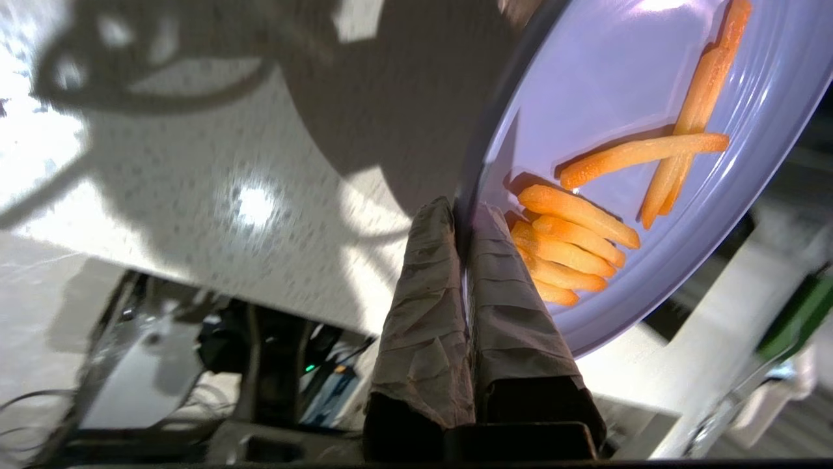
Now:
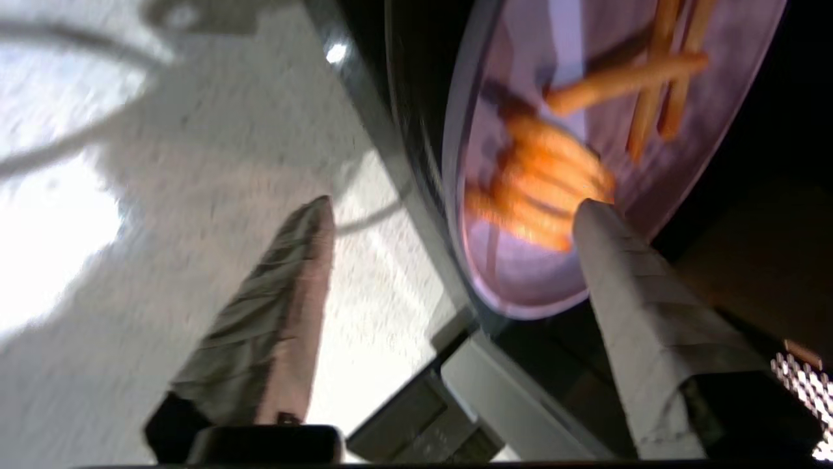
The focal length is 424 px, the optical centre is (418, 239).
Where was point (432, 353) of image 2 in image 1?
hidden
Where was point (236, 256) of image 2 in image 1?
[467, 86]
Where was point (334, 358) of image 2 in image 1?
hidden
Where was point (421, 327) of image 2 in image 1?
hidden
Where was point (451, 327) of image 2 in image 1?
hidden
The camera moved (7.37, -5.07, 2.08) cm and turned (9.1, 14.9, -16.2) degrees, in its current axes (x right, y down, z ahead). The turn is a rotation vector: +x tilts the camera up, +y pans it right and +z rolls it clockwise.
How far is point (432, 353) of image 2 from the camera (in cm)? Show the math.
In image 1: hidden, so can't triangulate
Depth by eye ≈ 36.1 cm
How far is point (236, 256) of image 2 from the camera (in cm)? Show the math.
In image 1: (467, 86)
Lens distortion: small
Corrected for the turn = (467, 86) rotated by (-9.1, -14.9, 16.2) degrees = (387, 162)
Parallax in x = 387 − 236 = 151 px
Pixels from centre = 387 − 418 = -31 px
Depth = (focal length × move right − pixels from centre × move ahead) / parallax = (424 × 7.37 − (-31) × 2.08) / 151 = (3124.88 − (-64.48)) / 151 = 3189.36 / 151 = 21.1 cm
